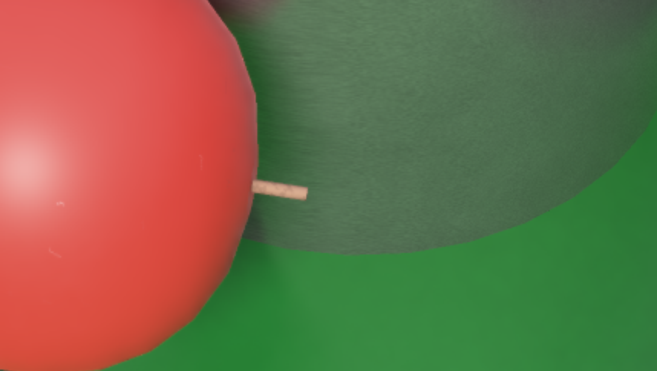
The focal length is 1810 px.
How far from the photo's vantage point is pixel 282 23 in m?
0.363

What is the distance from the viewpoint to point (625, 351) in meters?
0.404

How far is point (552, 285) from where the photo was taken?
0.416 metres

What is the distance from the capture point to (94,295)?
0.309 meters

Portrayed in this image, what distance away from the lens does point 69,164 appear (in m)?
0.299

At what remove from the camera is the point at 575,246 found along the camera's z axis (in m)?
0.423

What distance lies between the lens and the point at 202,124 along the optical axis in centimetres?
31.2

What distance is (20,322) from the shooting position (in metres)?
0.310
